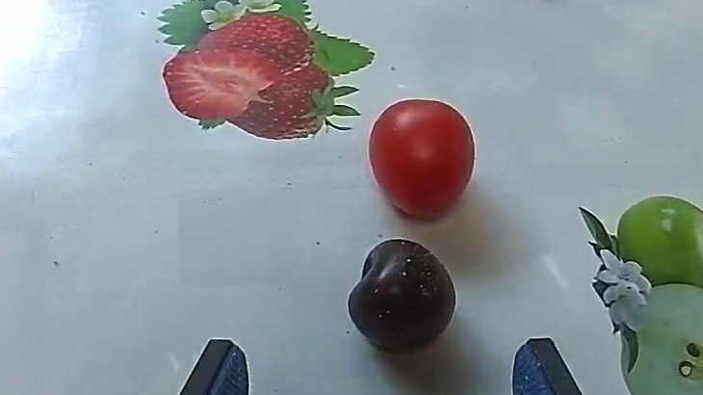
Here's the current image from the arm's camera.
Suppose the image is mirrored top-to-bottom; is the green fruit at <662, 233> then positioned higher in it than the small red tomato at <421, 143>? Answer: Yes
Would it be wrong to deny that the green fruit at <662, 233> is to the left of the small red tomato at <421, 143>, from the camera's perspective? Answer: No
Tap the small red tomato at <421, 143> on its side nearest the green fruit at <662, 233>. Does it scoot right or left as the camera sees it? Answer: Left
